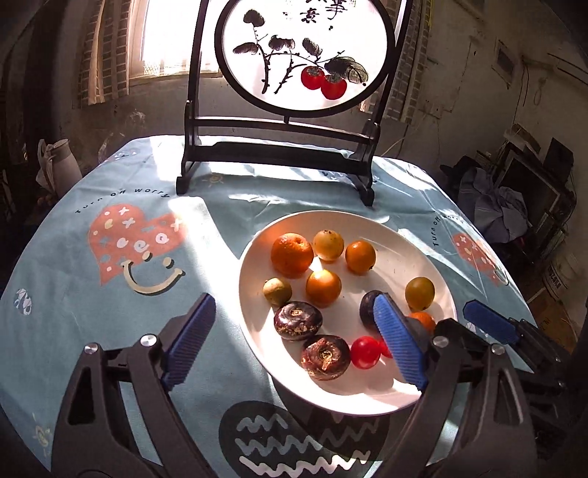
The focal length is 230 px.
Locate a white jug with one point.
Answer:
(61, 166)

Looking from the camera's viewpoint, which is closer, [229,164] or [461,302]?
[461,302]

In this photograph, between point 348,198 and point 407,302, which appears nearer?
point 407,302

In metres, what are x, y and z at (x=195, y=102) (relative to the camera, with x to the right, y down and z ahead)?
(-0.169, -0.224, 0.313)

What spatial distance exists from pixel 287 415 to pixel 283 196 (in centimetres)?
30.4

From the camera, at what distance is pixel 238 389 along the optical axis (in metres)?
0.15

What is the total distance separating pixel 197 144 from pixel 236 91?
12.5 cm

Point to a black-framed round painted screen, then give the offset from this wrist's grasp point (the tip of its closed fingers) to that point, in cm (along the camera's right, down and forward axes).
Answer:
(305, 55), offset (1.9, -32.6, 15.6)

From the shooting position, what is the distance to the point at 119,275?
7.77 inches

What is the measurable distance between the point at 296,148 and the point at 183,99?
29.40 inches

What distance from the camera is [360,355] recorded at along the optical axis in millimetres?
169

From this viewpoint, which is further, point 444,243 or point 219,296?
point 444,243

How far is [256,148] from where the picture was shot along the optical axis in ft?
1.29

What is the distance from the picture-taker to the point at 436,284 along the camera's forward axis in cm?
25.1

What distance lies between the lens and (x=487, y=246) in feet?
1.26

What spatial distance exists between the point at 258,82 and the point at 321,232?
28.0 cm

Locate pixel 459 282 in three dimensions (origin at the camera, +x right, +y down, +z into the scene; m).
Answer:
(0.254, 0.076, 0.271)

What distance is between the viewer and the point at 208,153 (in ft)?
1.24

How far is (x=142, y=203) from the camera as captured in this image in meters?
0.29

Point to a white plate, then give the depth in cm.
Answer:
[397, 250], 30.0 cm
